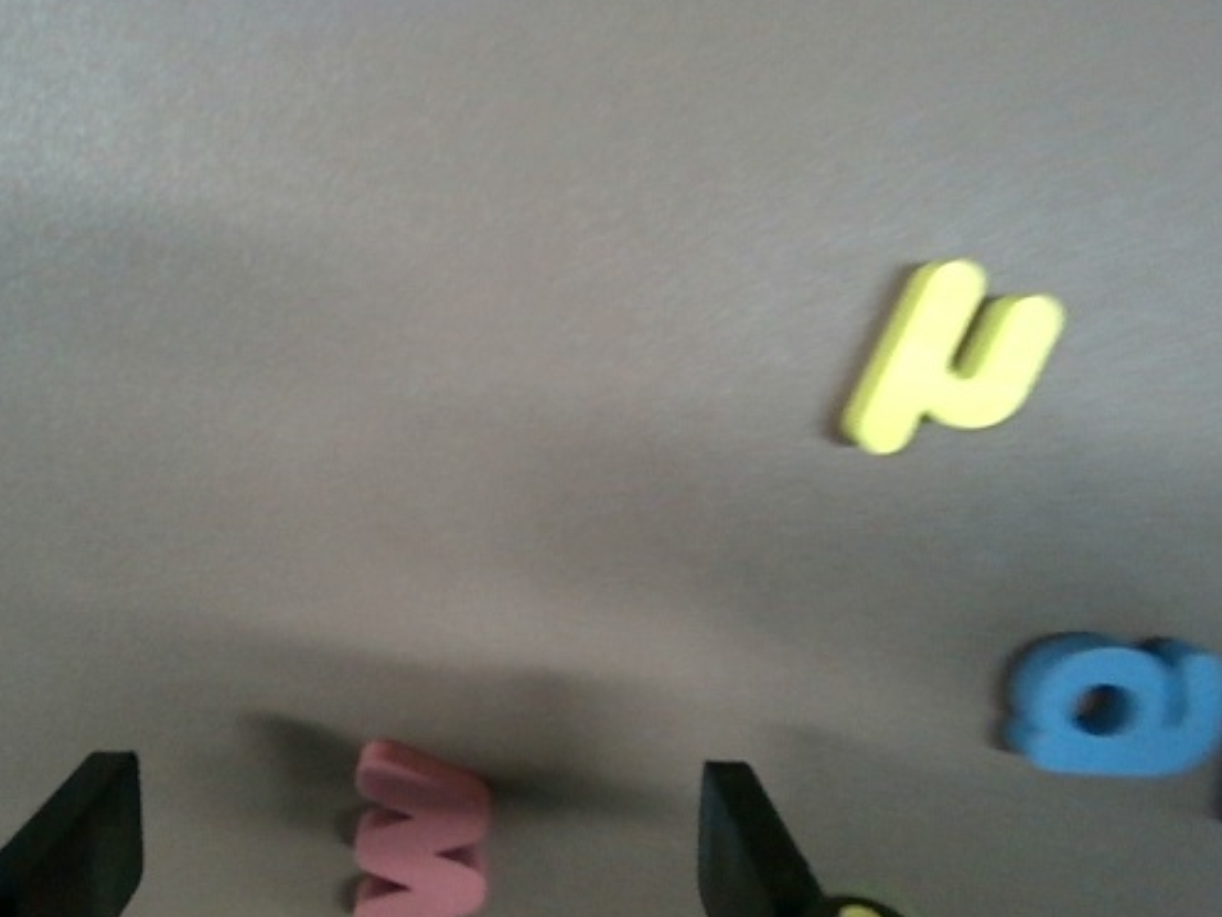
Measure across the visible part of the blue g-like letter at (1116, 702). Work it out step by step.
Real span ≈ 2.4 cm
Edges: (1112, 775), (1121, 643)
Span in pixels = sqrt((1121 - 1112)^2 + (775 - 643)^2) = 132 px
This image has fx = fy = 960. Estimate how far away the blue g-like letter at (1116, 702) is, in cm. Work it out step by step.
Depth = focal length * real span / span in pixels = 960 * 2.4 / 132 = 17.5 cm
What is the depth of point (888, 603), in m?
0.17
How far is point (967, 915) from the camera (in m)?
0.18
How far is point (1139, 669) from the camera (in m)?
0.17
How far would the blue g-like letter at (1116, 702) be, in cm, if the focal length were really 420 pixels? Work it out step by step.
Depth = focal length * real span / span in pixels = 420 * 2.4 / 132 = 7.6 cm
